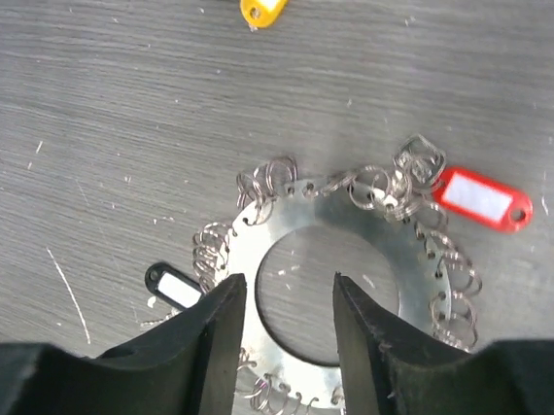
[request] With a barrier placed midway between the yellow key at column 265, row 17 and the red-tagged key at column 499, row 206, which side of it in the image, left or right, would the arm reach to grab the yellow key at column 265, row 17?
[reply] left
[request] If the photo were read like a map with north at the top, which of the yellow key at column 265, row 17 or the red-tagged key at column 499, row 206 would be further north?
[reply] the yellow key
[request] Which way, right or left, should you tell someone standing in front of the camera and facing it to turn so the red-tagged key at column 499, row 206 is straight ahead?
[reply] left
